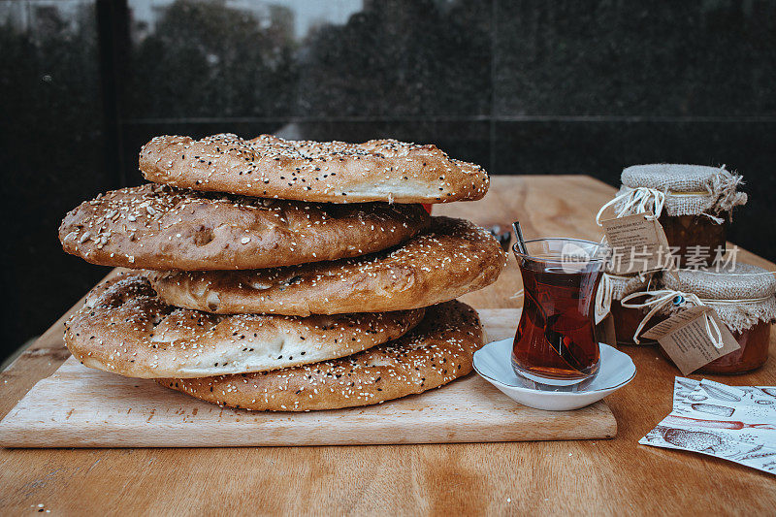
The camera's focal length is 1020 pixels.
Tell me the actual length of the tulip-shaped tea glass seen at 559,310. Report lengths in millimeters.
Maybe 97 mm.
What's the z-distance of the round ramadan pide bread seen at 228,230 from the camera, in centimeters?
Its depth is about 65.2 cm.
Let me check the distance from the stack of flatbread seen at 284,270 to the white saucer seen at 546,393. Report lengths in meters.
Just about 0.193 m.
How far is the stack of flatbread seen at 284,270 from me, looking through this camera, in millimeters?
It's 691 mm away.
